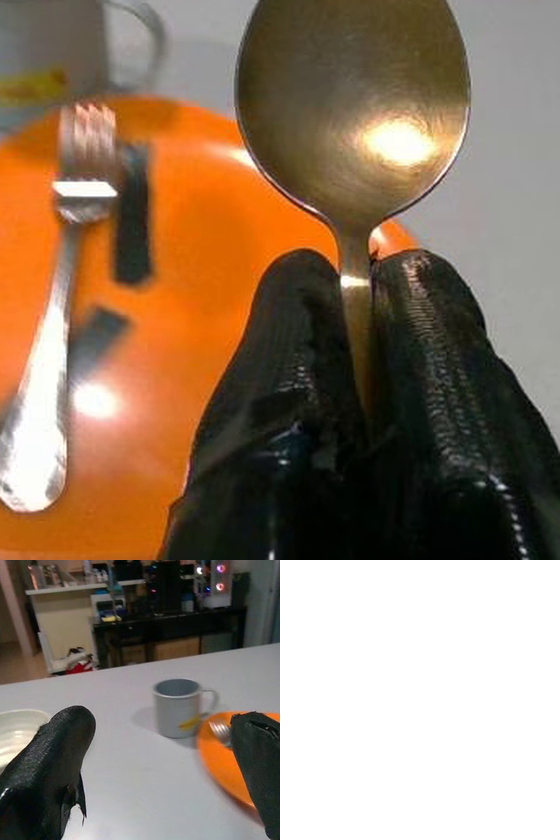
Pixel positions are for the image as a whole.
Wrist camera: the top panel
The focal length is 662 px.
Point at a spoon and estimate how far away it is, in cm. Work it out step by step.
Location: (352, 85)
Edges: (285, 195), (470, 111)
Size in pixels = sqrt((470 - 285)^2 + (195 - 111)^2) = 203 px
True size ≈ 3.9 cm
Distance from the camera = focal length * true size / size in pixels = 662 * 3.9 / 203 = 12.7 cm
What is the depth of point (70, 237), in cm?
28.1
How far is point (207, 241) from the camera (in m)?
0.292
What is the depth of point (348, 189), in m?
0.121
